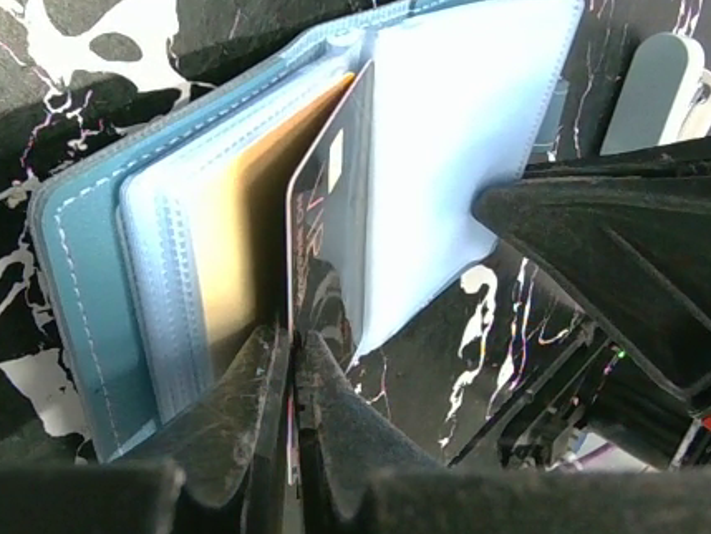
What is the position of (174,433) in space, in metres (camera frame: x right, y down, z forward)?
(-0.022, 0.020, 0.086)

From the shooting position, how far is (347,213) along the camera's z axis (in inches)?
6.42

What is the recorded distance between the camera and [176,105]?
13.0cm

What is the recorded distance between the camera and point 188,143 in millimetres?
114

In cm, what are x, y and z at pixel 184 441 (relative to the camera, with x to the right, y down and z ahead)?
(-2.0, 2.0, 8.3)

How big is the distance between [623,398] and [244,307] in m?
0.340

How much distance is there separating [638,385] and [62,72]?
15.15 inches

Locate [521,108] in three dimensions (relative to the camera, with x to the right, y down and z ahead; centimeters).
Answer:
(4.6, -4.4, 20.3)

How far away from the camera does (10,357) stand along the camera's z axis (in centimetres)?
12.5

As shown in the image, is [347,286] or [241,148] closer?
[241,148]

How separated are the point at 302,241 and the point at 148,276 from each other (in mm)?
35

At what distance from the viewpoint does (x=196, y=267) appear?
0.119 metres

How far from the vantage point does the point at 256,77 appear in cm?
13.0

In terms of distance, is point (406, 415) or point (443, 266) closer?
point (443, 266)

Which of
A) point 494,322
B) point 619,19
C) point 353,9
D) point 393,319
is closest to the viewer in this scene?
point 353,9

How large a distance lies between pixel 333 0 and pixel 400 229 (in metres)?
0.066

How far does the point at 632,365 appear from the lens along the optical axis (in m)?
0.425

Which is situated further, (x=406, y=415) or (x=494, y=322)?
(x=494, y=322)

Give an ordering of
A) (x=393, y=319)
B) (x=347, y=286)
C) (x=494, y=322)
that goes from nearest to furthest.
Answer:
(x=347, y=286)
(x=393, y=319)
(x=494, y=322)

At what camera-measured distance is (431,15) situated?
161mm

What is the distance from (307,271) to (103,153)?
51 millimetres

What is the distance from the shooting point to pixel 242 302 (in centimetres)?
13.4

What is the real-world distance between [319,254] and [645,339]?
0.366ft
